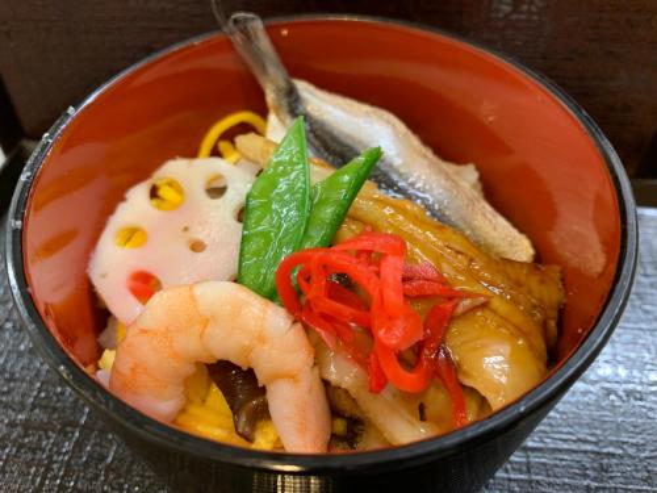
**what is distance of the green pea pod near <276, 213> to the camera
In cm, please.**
Estimated at 22.3 centimeters.

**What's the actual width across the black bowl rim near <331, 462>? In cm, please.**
Approximately 10.1 centimeters.

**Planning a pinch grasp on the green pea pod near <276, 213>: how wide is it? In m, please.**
I'd put it at 0.013 meters.

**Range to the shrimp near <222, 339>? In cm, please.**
Around 19.4 centimeters.

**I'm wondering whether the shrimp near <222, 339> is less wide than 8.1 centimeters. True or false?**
True

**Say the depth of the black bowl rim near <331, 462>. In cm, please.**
About 16.7 centimeters.

